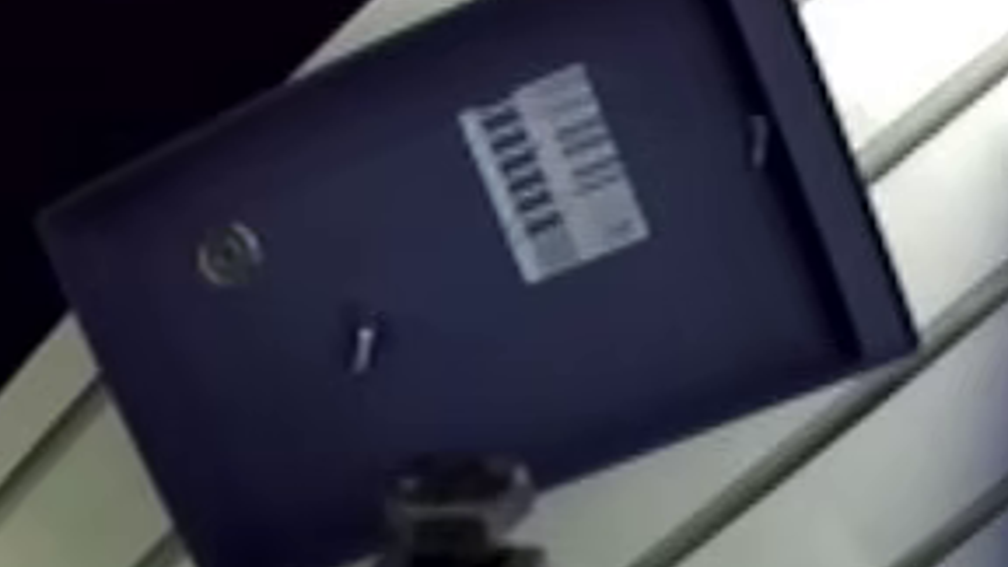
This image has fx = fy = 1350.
> Judging by the image, how wide do you think the dark rectangular tray is?
about 128 mm
> Depth to the dark rectangular tray, please.
about 357 mm
